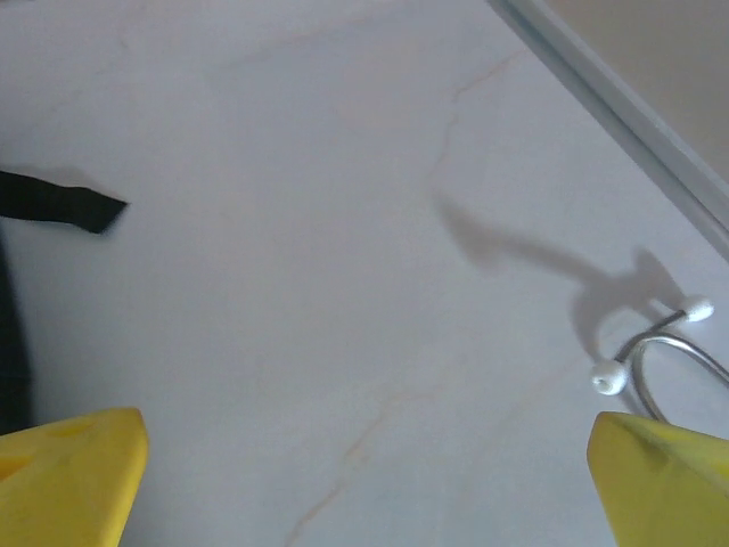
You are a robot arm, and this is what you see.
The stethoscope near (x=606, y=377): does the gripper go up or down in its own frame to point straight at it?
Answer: You'd move down.
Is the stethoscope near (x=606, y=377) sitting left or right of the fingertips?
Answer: For the stethoscope near (x=606, y=377), it's right.
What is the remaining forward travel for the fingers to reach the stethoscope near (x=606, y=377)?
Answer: The stethoscope near (x=606, y=377) is 69 mm ahead.
